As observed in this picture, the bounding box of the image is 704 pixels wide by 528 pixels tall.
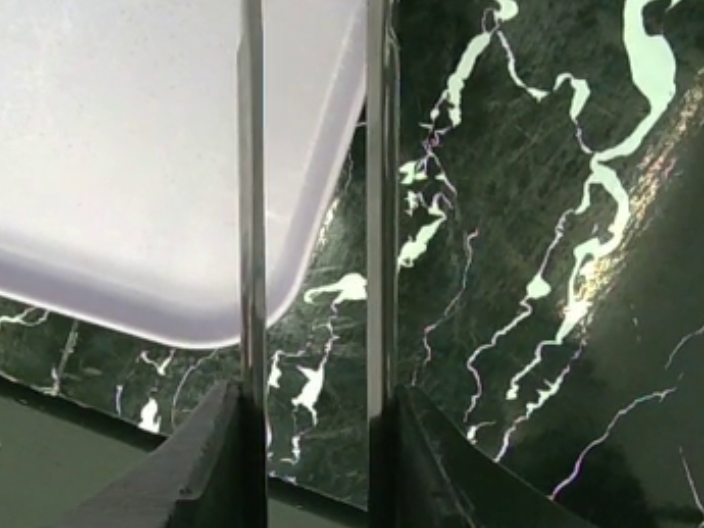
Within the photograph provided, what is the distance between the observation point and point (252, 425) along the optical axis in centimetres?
13.6

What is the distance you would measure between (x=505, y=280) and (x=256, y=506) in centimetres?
13.3

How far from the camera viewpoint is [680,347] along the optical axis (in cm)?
25.3

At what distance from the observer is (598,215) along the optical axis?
237 millimetres

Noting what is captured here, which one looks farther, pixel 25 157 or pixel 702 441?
pixel 702 441

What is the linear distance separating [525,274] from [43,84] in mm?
151

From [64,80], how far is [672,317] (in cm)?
19.4

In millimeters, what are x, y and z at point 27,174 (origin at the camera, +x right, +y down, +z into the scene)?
(-96, -26, 234)

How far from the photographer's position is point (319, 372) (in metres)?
0.261

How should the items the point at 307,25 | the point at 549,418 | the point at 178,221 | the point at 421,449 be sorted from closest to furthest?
the point at 421,449 < the point at 307,25 < the point at 178,221 < the point at 549,418

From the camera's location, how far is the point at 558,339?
253 mm

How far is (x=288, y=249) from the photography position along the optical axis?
23.9 centimetres

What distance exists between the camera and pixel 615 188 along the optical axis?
234 mm

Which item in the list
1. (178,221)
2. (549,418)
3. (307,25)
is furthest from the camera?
(549,418)

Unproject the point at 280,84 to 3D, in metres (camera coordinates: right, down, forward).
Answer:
(-0.020, -0.049, 0.222)

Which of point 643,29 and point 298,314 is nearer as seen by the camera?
point 643,29

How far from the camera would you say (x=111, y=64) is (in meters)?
0.221

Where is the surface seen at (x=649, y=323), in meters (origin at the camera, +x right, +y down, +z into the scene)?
(0.093, 0.019, 0.250)

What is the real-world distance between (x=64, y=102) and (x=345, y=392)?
0.125 meters

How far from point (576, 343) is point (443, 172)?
0.071m

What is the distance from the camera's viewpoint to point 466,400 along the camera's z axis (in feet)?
0.865

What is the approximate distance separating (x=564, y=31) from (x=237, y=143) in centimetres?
9.4

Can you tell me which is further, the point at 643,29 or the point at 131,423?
the point at 131,423
